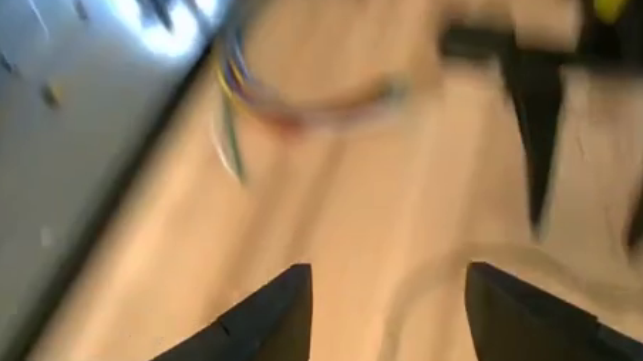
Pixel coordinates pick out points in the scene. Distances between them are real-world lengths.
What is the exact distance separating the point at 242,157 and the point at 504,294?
1.185 feet

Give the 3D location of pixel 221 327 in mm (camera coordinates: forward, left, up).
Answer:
(72, 16, -23)

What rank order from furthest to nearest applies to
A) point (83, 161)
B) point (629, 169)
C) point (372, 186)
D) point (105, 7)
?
point (105, 7)
point (83, 161)
point (372, 186)
point (629, 169)

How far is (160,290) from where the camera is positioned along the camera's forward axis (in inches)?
14.30

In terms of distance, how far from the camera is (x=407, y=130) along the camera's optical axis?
1.225 feet

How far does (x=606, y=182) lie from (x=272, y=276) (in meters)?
0.233

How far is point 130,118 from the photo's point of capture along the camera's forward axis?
2.178m

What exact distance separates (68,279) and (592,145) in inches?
16.65

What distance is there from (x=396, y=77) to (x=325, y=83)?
0.071 meters

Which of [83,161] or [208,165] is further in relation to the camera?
[83,161]

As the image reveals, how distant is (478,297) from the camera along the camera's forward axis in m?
0.093

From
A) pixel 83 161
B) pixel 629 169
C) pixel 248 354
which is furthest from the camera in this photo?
pixel 83 161

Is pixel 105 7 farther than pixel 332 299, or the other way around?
pixel 105 7

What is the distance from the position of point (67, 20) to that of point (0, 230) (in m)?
1.773

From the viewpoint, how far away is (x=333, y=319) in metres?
0.296

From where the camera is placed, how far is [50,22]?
3265 mm

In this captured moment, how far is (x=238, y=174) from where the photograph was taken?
0.412 meters

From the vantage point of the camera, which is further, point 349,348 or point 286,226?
point 286,226

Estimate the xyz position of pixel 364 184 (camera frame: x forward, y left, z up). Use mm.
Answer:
(355, -34, -3)

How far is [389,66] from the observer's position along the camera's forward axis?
1.410 feet

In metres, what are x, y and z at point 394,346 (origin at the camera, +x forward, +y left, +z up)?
(0.270, -0.044, -0.100)

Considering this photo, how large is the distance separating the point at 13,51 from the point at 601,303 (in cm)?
377.2

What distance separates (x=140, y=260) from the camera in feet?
1.282
